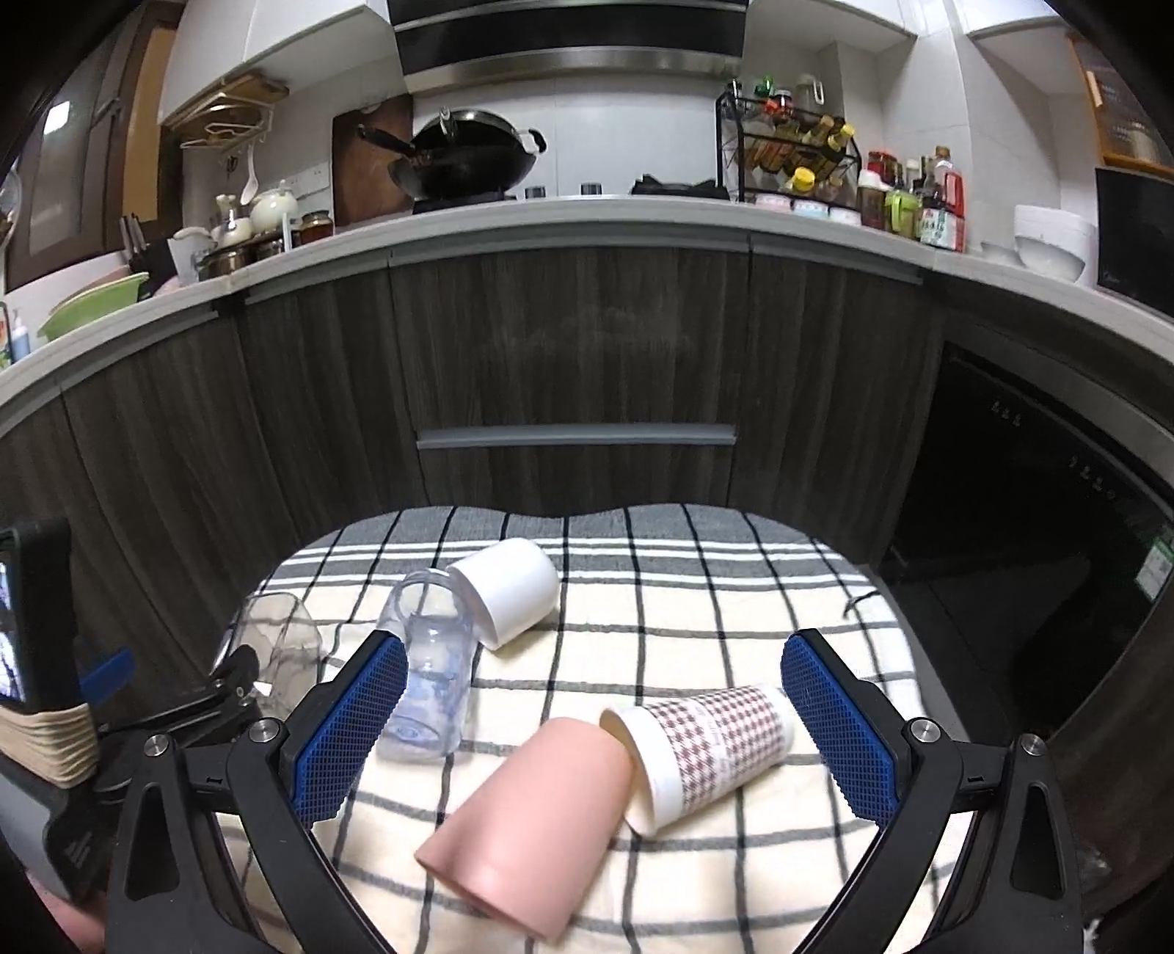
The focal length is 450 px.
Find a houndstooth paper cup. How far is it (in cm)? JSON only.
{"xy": [704, 748], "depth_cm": 18.6}
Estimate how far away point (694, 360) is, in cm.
71.5
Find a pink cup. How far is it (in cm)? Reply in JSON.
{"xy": [528, 807], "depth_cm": 15.9}
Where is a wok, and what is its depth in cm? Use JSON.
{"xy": [469, 161], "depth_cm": 67.1}
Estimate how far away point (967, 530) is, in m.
0.597
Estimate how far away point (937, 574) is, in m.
0.684
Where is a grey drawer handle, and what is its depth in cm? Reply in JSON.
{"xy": [576, 437], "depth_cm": 78.3}
